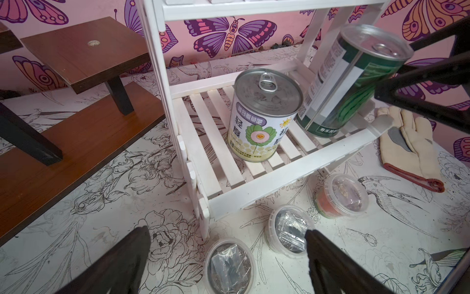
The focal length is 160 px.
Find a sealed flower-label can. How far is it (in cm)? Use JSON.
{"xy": [261, 115], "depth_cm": 15.6}
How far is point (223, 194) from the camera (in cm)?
18.2
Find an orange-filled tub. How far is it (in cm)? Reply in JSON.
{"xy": [341, 194], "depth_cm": 28.3}
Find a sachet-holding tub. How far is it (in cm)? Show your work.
Location: (289, 230)
Edge pixels: (282, 253), (296, 206)
Apparent size = √((296 − 282)² + (253 − 206)²) = 49 px
Actual size ≈ 6.9 cm
Distance = focal length × actual size / apparent size = 160 × 6.9 / 49 = 22.5 cm
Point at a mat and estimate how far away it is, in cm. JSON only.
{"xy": [114, 203], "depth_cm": 29.8}
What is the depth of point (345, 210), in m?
0.266
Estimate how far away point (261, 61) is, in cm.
59.8
